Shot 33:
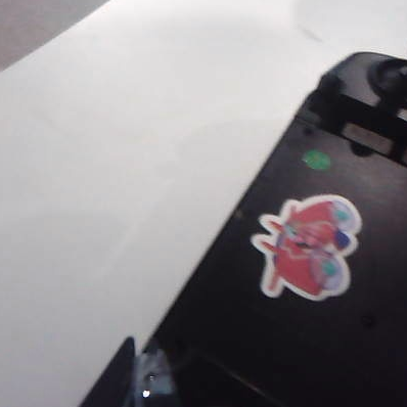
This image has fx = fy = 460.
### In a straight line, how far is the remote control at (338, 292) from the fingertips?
3.3 in in a straight line.

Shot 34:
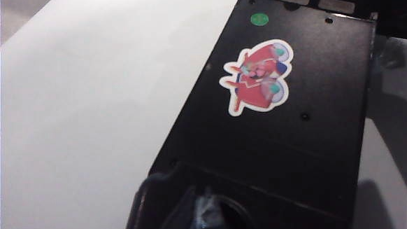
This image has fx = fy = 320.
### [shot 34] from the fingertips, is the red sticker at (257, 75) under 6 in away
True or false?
True

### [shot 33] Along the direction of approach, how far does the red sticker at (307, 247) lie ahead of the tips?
Roughly 2.6 in.

